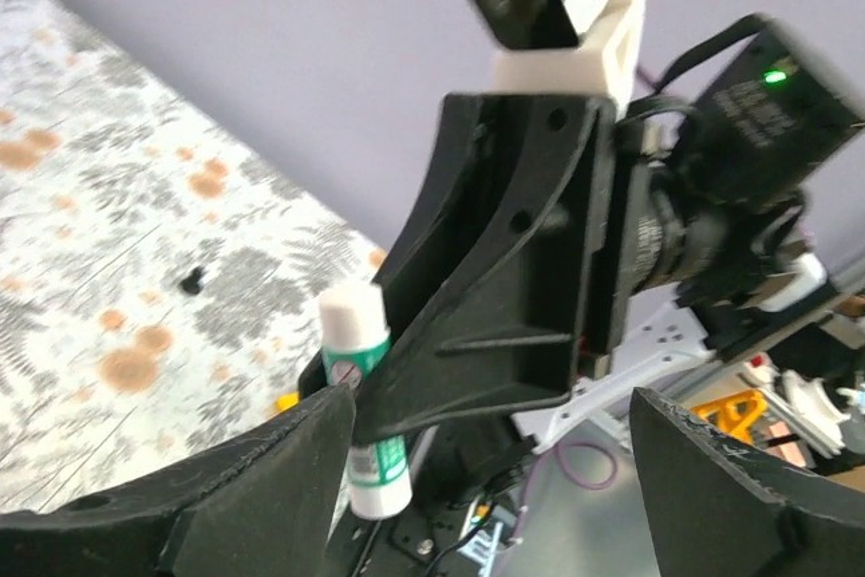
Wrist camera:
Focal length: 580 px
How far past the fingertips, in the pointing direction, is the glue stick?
Roughly 22 millimetres.
